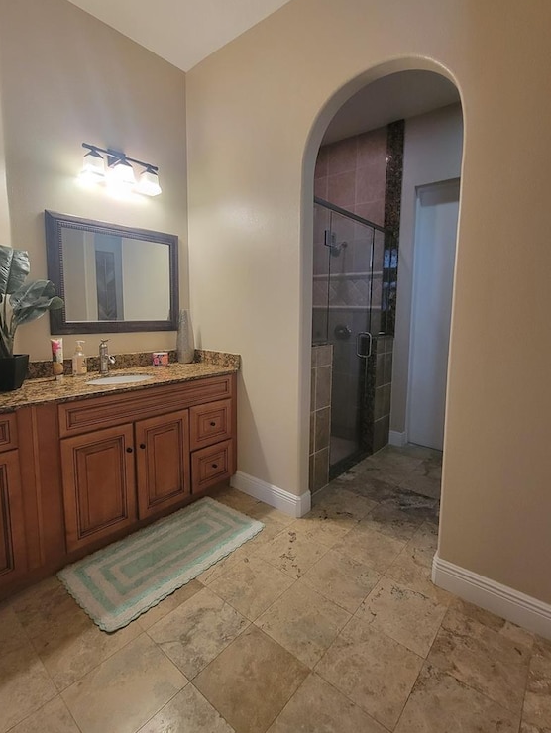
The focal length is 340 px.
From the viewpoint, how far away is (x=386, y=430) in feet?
10.4

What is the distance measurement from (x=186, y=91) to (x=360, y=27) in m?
1.39

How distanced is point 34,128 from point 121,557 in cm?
230

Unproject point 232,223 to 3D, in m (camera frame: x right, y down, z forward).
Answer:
(-0.28, -0.95, 2.19)

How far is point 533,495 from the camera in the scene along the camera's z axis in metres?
1.31

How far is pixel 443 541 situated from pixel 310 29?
2.64m

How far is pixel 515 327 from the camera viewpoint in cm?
127

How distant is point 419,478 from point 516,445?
1.34 meters

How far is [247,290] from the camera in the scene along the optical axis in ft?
7.13

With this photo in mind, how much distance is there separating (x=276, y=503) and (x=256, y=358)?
3.06 feet

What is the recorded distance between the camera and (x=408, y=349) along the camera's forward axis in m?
3.04

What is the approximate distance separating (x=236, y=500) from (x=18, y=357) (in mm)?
1473

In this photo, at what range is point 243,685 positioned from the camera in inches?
46.7

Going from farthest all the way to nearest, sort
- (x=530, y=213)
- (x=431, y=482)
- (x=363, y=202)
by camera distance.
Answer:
(x=363, y=202), (x=431, y=482), (x=530, y=213)

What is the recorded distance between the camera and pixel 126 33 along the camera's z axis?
2052 mm

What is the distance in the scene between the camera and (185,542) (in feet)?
6.17

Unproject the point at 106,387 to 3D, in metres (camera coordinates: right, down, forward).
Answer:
(-0.83, 0.10, 1.72)

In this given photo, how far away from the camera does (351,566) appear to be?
66.8 inches

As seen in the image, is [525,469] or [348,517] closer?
[525,469]

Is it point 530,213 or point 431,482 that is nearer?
point 530,213

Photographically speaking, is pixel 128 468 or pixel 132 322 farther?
pixel 132 322

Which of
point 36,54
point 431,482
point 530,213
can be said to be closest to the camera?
point 530,213

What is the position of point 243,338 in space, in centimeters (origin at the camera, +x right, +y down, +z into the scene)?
(-21, -19, 226)
